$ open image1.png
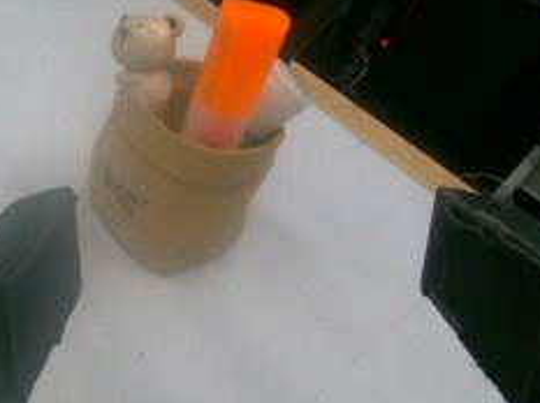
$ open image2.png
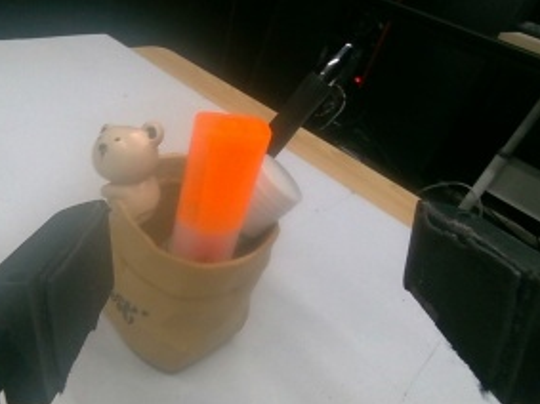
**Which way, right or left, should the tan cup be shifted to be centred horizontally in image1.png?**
right

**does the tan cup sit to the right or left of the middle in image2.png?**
left

